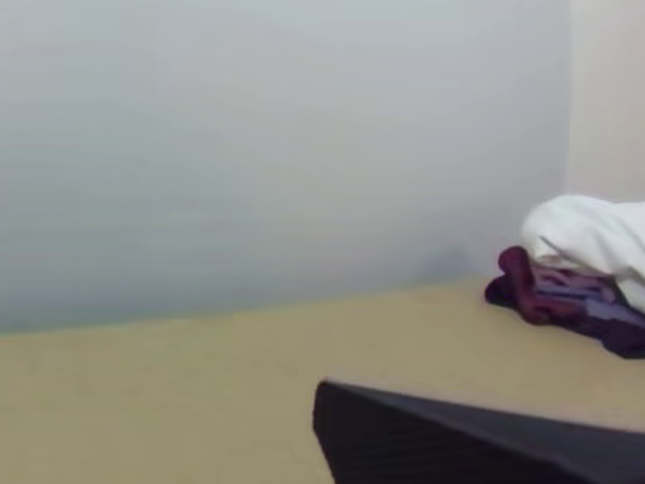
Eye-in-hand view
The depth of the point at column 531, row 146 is 112 cm.
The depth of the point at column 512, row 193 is 110 cm.
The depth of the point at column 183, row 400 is 42 cm.
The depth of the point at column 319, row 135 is 77 cm.
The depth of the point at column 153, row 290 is 66 cm.
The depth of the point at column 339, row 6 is 74 cm.
